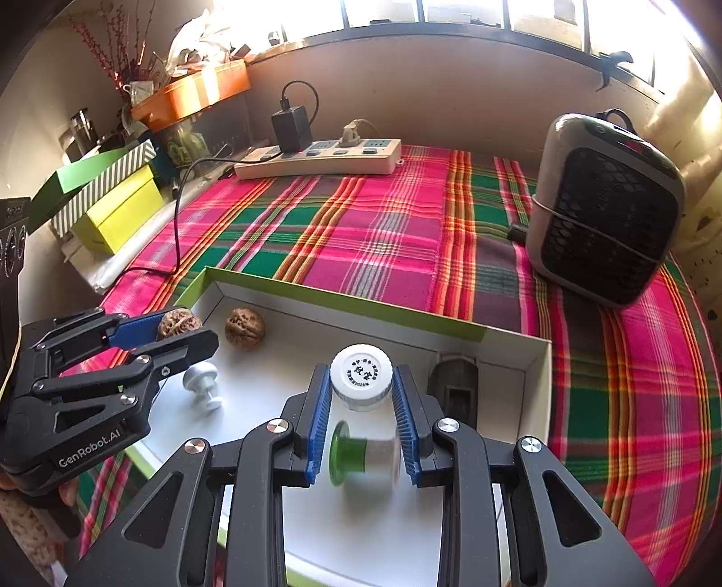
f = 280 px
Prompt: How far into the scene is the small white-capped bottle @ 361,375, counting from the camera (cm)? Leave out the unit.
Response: 11.2

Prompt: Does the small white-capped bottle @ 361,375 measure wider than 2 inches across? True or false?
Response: false

